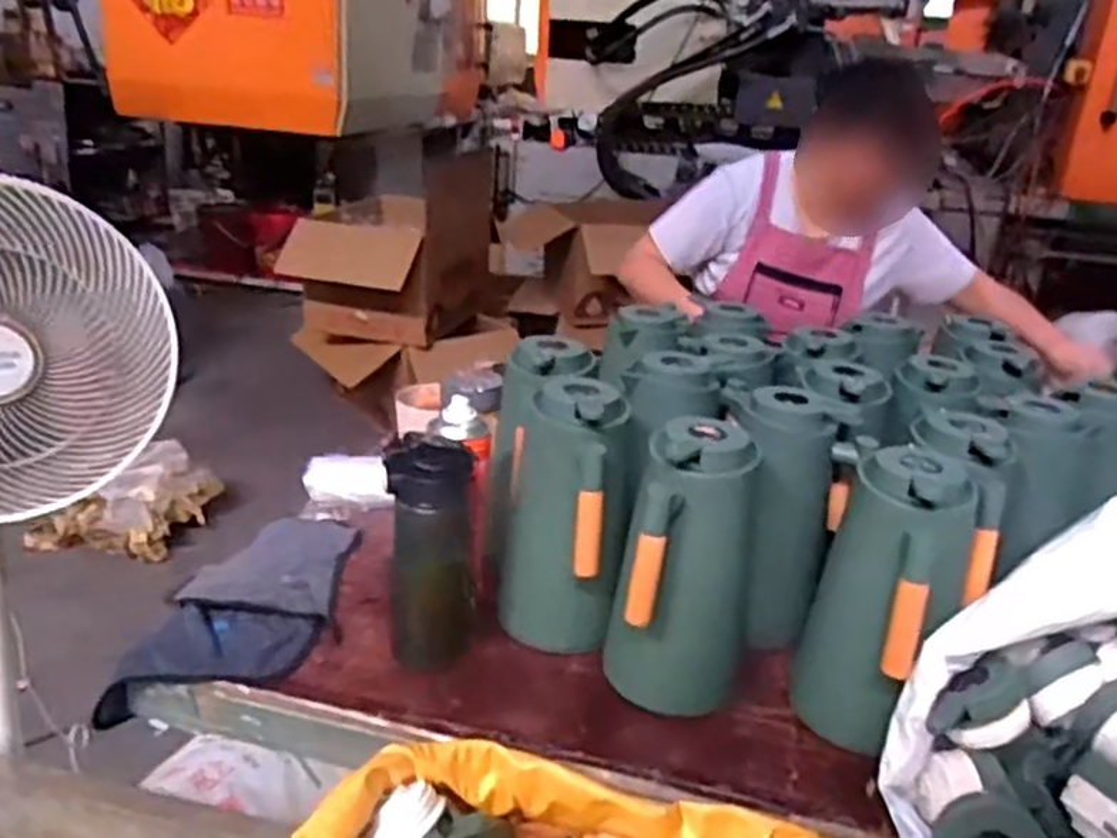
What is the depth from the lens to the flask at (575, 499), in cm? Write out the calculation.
Edge pixels: (582, 376), (553, 653)
True size parallel to the image plane: about 26.9 cm
Size in pixels = sqrt((582 - 553)^2 + (653 - 376)^2) = 279 px
Focal length: about 920 px
Depth = focal length * true size / size in pixels = 920 * 26.9 / 279 = 88.7 cm
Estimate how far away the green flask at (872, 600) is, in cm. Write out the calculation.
Edge pixels: (936, 451), (838, 746)
True size parallel to the image plane: about 27.1 cm
Size in pixels = sqrt((936 - 838)^2 + (746 - 451)^2) = 311 px
Depth = focal length * true size / size in pixels = 920 * 27.1 / 311 = 80.2 cm
